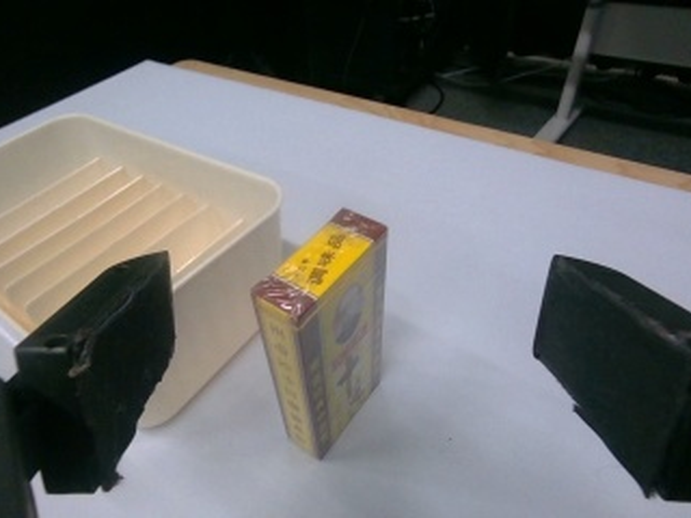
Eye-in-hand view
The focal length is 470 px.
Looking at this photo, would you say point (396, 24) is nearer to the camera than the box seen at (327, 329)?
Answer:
no
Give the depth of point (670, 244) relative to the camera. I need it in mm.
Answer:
352 mm
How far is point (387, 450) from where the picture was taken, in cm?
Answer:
25.0 cm
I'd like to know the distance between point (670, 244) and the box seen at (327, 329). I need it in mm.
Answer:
294 mm
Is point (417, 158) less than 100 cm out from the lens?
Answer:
yes
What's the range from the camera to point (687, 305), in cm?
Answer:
31.3 cm
